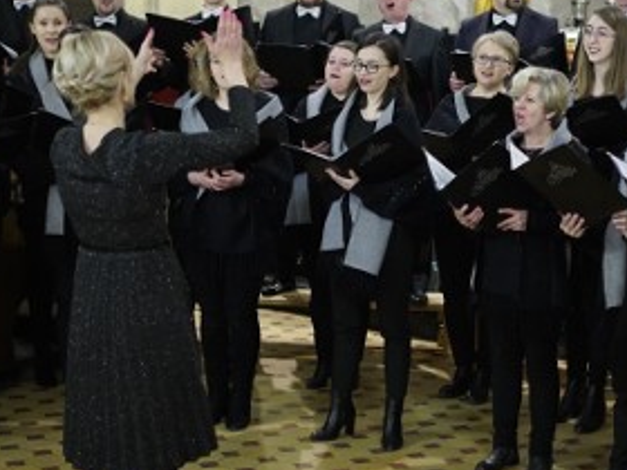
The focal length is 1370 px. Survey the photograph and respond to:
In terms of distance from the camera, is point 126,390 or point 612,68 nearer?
point 126,390

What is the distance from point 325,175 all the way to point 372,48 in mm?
540

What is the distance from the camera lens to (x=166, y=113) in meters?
5.37

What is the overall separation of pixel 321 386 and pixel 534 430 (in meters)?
1.59

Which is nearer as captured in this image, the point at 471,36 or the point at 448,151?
the point at 448,151

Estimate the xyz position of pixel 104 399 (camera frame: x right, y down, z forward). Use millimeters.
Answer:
(-535, 422, 3544)

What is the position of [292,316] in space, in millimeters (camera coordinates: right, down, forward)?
(-121, 472, 7919)

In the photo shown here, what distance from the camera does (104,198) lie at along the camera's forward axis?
3.43 meters

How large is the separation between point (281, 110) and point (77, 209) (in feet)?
6.71

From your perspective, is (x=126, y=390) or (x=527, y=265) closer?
(x=126, y=390)

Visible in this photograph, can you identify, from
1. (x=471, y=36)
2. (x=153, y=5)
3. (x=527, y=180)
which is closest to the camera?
(x=527, y=180)

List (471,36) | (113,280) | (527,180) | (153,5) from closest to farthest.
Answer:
(113,280) → (527,180) → (471,36) → (153,5)

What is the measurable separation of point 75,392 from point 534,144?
1992 millimetres

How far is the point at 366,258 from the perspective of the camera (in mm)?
5259

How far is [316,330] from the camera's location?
250 inches

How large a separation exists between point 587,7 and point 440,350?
693cm

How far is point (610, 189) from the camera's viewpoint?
170 inches

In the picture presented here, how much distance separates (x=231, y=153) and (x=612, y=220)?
164 centimetres

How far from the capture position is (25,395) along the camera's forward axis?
6.31 meters

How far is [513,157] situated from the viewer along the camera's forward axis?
15.2ft

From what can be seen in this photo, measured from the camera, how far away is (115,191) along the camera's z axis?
3.42 metres

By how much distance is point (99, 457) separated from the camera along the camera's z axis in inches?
140

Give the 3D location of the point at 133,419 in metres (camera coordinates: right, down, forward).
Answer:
(-0.46, 0.47, 3.53)
